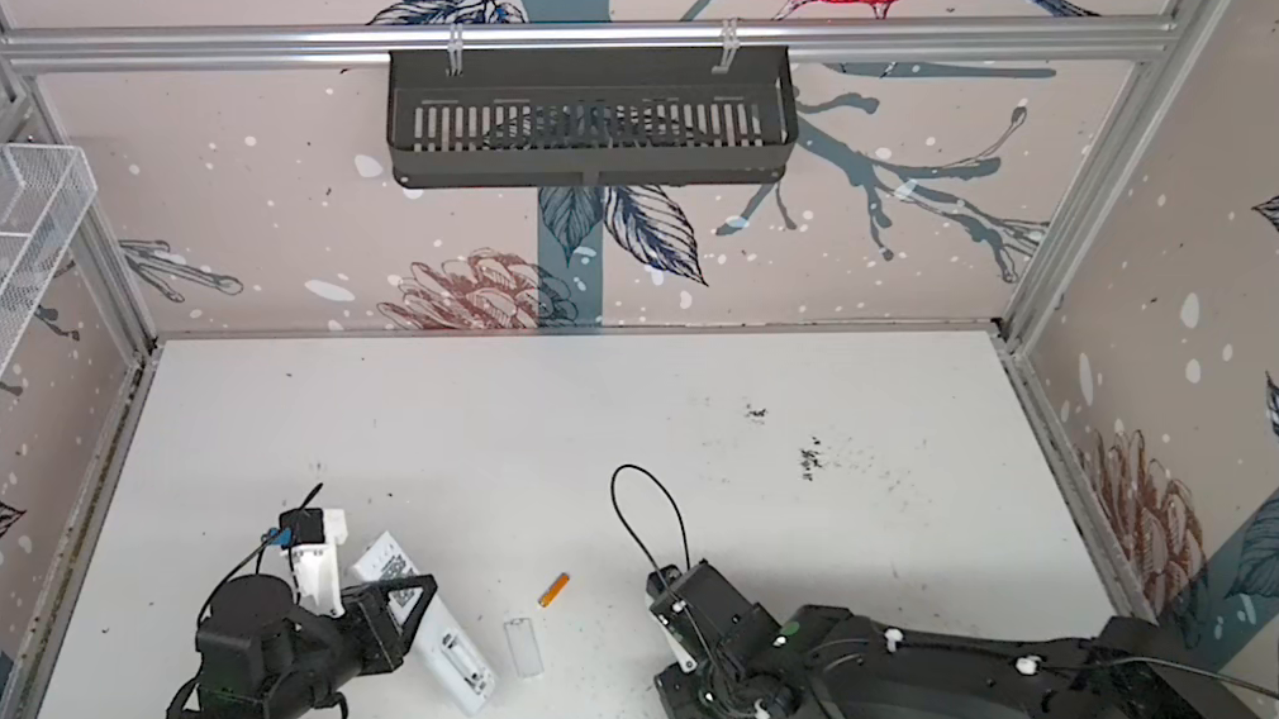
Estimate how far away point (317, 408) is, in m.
1.187
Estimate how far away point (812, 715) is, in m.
0.649
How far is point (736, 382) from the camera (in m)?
1.201
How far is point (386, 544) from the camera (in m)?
0.808
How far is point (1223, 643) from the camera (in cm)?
90.9
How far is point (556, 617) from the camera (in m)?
0.980
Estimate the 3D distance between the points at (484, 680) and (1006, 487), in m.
0.667
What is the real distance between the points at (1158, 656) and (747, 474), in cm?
62.3
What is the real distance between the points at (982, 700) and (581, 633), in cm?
48.6
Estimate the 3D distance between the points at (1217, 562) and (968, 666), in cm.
55.4
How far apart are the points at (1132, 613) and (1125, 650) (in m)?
0.646
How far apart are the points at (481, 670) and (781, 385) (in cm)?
58.1
